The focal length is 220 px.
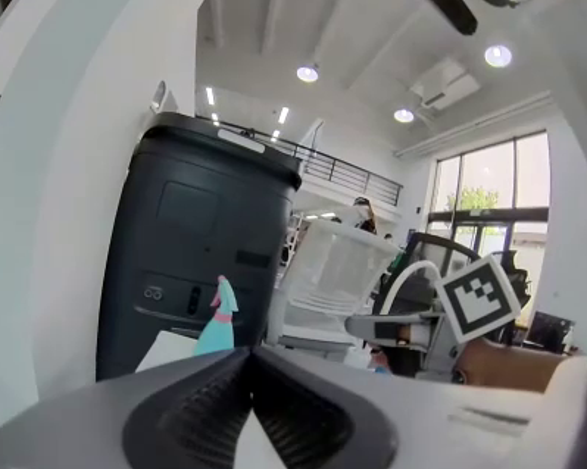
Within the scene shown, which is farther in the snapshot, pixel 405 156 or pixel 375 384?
pixel 405 156

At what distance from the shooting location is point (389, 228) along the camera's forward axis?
6.945 meters

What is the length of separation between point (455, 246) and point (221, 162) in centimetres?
105.6

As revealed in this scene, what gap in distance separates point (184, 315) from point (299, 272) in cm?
46.3

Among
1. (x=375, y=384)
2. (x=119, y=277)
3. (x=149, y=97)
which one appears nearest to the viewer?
(x=375, y=384)

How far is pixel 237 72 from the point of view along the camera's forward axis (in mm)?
5063

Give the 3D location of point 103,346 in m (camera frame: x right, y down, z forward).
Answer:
(-0.527, 0.323, 0.443)

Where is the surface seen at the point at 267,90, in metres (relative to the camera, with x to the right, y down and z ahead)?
(-0.602, -3.930, 5.419)

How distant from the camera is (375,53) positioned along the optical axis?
4.385m

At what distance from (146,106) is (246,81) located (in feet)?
20.399

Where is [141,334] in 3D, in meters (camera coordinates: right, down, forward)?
(-0.414, 0.283, 0.491)

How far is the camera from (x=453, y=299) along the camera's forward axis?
192mm

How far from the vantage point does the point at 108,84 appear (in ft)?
0.847

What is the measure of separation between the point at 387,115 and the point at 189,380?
774.6 centimetres

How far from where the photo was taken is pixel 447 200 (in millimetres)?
5632

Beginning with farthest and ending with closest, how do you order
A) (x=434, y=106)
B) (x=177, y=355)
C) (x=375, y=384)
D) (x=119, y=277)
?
1. (x=434, y=106)
2. (x=119, y=277)
3. (x=177, y=355)
4. (x=375, y=384)

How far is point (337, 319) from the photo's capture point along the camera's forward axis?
0.991 metres

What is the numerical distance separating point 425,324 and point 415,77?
21.583ft

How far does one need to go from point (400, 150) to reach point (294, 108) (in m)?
3.542

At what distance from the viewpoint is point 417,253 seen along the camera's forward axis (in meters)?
0.960

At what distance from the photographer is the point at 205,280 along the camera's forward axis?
0.575m

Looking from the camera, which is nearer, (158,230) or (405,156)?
(158,230)

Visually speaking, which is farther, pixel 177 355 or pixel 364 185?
pixel 364 185
